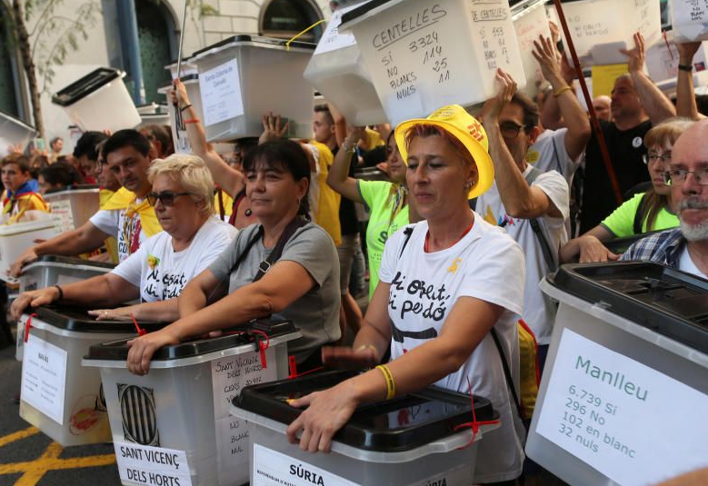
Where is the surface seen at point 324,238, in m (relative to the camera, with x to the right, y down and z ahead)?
(-0.11, -0.02, 2.77)

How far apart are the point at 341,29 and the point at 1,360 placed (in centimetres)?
558

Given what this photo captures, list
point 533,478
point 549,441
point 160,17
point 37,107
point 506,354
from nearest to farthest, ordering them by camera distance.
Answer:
1. point 549,441
2. point 506,354
3. point 533,478
4. point 37,107
5. point 160,17

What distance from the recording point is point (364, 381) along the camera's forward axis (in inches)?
71.9

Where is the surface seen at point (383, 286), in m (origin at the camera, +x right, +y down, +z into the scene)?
(0.10, 0.15, 2.45)

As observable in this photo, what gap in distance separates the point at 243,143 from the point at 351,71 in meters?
1.11

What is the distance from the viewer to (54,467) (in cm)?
436

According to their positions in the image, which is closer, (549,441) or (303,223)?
(549,441)

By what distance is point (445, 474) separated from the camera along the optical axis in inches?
69.6

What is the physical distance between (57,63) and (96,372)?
1360cm

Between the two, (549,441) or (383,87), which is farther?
(383,87)

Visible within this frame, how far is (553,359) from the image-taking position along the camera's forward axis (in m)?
1.65

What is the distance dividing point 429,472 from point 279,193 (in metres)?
1.43

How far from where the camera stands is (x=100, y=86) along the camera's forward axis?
575 centimetres

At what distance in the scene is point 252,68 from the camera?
369 cm

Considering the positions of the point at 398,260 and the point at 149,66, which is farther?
the point at 149,66

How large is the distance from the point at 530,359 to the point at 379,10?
1.40 meters

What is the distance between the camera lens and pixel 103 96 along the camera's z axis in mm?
5845

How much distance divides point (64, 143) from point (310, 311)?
13.7 meters

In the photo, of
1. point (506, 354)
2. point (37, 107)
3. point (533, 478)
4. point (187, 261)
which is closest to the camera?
point (506, 354)

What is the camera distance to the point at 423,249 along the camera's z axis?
232 cm

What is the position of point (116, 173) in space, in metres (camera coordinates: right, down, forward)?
(-1.38, -0.41, 4.10)

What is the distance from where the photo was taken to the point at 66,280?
372 cm
